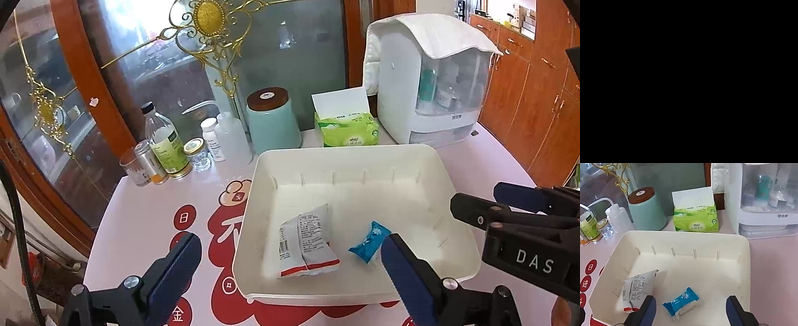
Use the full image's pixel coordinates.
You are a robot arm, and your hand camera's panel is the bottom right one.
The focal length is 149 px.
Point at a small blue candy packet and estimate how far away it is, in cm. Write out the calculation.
Pixel: (681, 302)
Edges: (668, 312), (695, 292)
Apparent size = √((695 − 668)² + (312 − 292)²) = 34 px
True size ≈ 7.2 cm
Depth = focal length × true size ÷ apparent size = 149 × 7.2 ÷ 34 = 31.6 cm
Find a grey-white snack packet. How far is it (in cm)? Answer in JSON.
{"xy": [635, 289], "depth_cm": 30.2}
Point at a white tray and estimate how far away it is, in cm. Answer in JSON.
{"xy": [680, 238], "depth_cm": 35.0}
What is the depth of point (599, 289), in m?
0.28
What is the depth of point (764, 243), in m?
0.39
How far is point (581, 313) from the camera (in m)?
0.10
